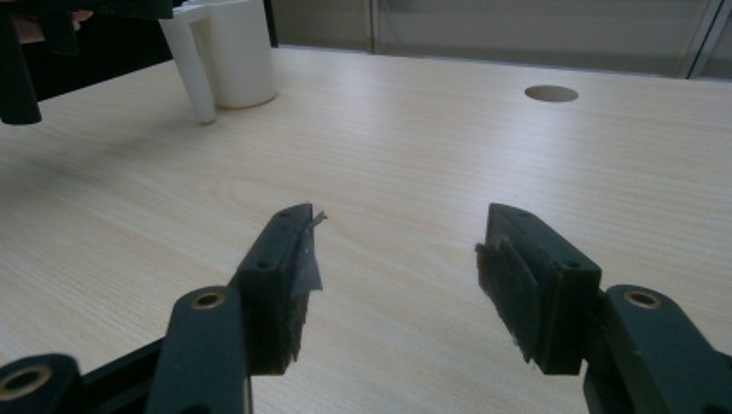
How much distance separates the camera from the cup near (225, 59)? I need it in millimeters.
Approximately 354 mm.
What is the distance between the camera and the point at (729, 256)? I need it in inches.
It's roughly 7.3 in from the lens.
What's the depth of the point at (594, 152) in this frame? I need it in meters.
It's 0.275 m away.
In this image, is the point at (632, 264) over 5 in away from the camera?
yes
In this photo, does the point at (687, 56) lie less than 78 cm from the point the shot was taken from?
no
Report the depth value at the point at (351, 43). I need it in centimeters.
About 184.1 cm from the camera.
